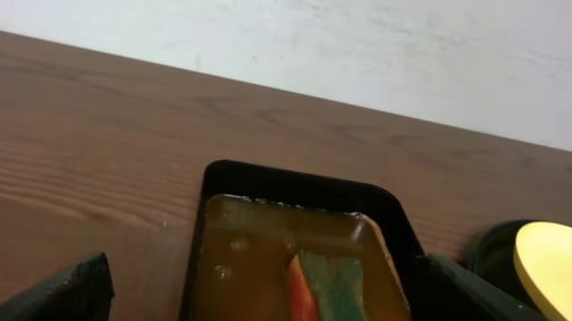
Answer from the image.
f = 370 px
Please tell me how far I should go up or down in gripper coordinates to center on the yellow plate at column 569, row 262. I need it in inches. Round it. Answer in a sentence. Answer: In the end effector's frame, the vertical correction needed to align with the yellow plate at column 569, row 262 is 8 inches down.
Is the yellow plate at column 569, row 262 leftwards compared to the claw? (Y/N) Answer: N
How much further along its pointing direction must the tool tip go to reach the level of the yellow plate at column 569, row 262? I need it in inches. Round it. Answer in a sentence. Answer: The approach depth from the fingertips to the yellow plate at column 569, row 262 is about 9 inches.
